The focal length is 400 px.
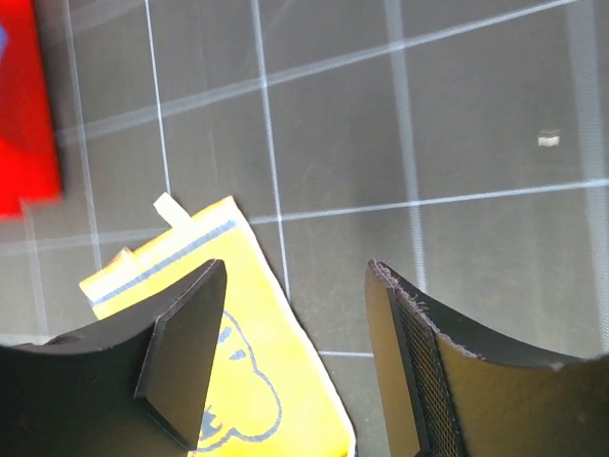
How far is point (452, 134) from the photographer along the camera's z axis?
0.859 feet

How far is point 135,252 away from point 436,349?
357 millimetres

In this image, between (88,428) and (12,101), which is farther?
(12,101)

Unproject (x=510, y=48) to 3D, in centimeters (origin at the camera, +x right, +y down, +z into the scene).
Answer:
(12.7, -11.1, 24.4)

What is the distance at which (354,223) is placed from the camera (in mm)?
295

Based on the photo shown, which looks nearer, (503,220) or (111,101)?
(503,220)

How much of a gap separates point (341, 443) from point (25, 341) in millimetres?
396

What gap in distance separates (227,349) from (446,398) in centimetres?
30.2

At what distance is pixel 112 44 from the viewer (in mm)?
375

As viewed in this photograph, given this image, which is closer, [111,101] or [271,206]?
[271,206]

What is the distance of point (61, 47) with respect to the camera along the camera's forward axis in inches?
15.86

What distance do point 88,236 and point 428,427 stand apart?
0.413m

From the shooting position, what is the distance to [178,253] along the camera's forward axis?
355 millimetres

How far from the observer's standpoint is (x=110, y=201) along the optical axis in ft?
1.289

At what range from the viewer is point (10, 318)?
18.73 inches

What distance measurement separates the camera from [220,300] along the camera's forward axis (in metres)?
0.138

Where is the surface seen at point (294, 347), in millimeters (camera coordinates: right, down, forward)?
(-8, 95, 322)
